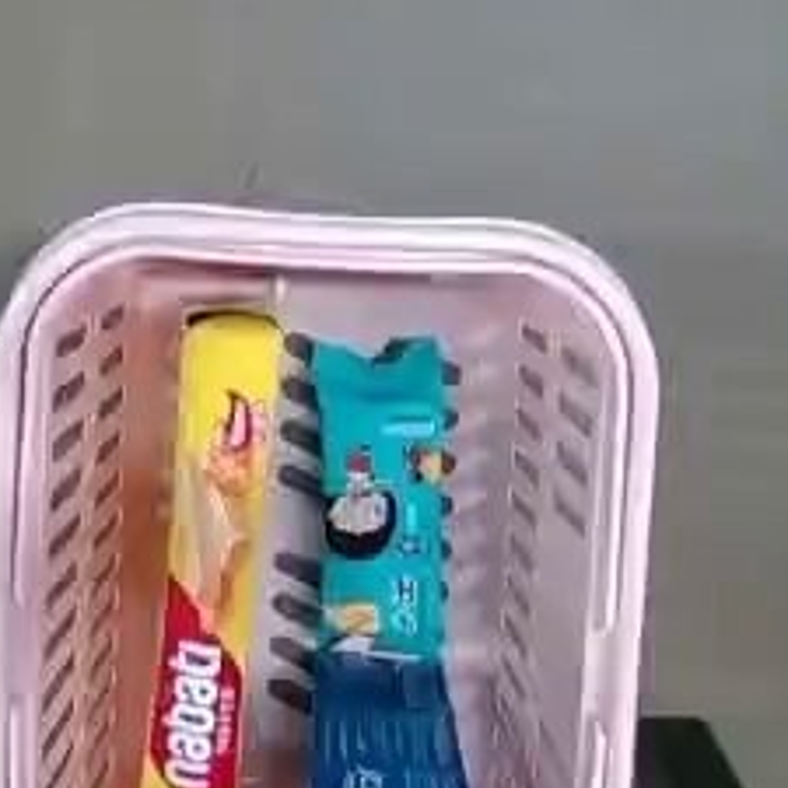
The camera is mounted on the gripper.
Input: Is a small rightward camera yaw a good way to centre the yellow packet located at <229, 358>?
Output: no
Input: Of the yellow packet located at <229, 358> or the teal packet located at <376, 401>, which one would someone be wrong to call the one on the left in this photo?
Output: the teal packet
